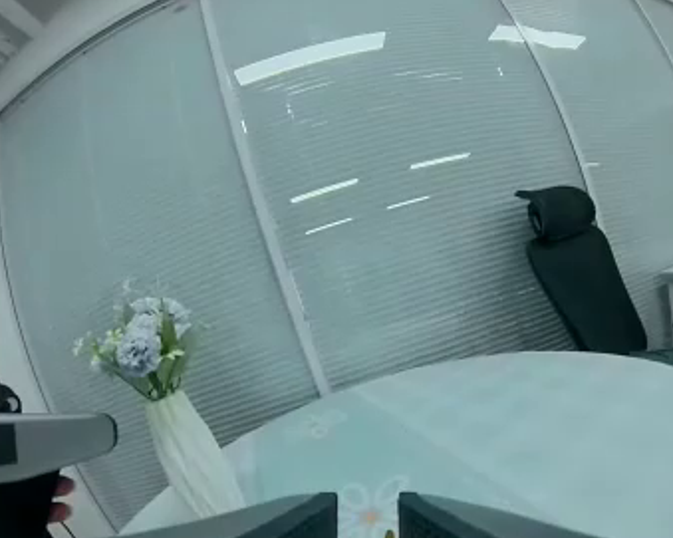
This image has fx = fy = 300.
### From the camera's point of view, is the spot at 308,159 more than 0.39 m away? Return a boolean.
True

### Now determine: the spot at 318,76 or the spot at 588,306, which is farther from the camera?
spot at 318,76

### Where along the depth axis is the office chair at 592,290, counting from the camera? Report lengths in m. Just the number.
0.682

